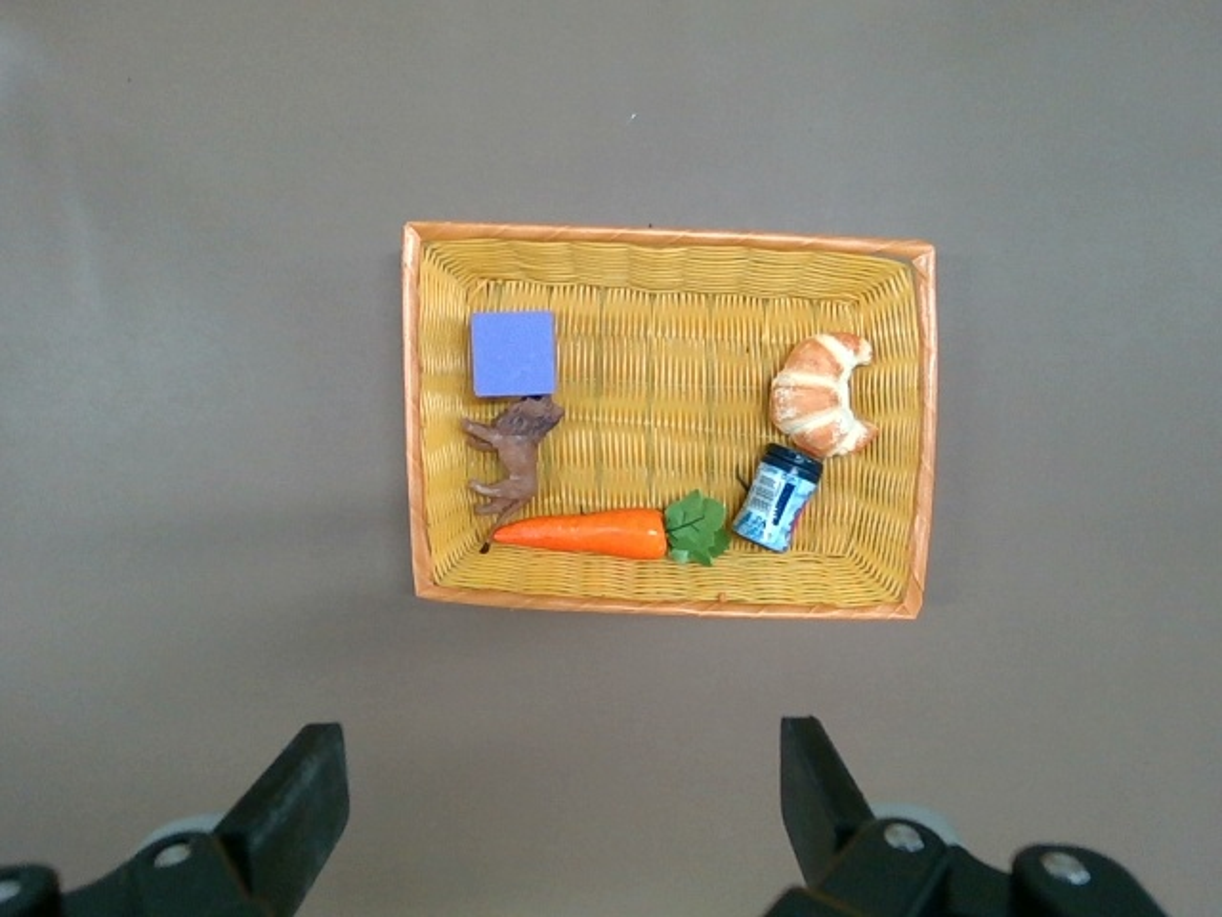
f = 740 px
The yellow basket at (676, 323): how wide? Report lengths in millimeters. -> 393 millimeters
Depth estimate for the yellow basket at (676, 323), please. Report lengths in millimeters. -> 599 millimeters
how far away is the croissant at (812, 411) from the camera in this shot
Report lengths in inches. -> 22 inches
